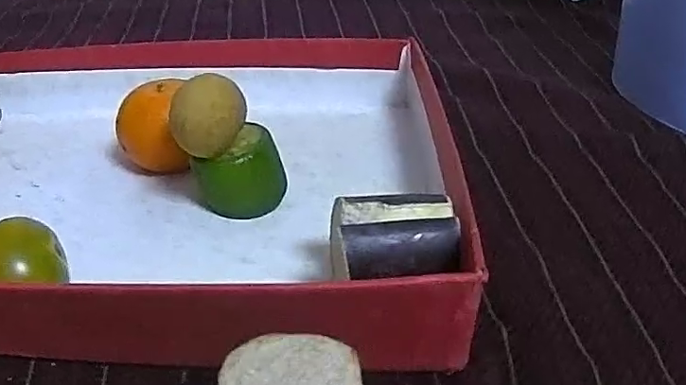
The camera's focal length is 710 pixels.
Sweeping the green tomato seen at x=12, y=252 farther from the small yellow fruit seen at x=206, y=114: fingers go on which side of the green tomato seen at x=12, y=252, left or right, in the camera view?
right
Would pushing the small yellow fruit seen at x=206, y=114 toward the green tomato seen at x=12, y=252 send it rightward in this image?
no
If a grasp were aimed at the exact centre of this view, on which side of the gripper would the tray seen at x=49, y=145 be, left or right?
left
